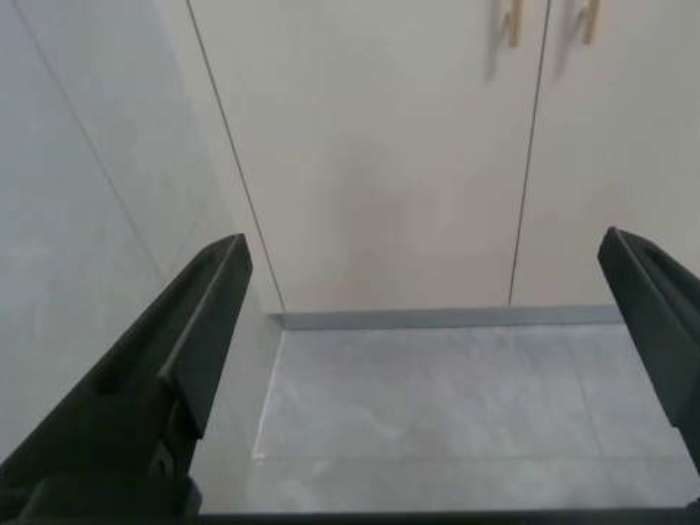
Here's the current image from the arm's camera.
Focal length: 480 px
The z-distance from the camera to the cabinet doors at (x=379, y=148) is 59 centimetres.
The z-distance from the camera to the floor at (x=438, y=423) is 74 centimetres.
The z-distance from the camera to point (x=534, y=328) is 83 centimetres.
